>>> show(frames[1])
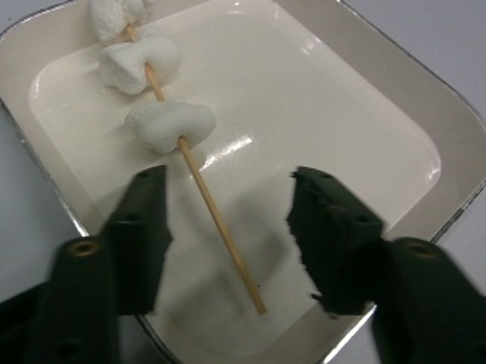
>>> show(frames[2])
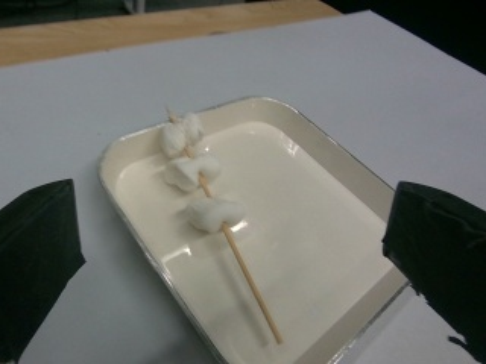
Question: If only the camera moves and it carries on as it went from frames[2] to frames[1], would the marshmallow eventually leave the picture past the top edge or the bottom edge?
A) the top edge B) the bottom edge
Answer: A)

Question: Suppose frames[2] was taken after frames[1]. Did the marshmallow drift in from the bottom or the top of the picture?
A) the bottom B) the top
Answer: B)

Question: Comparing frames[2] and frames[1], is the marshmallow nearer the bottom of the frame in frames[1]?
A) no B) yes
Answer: A)

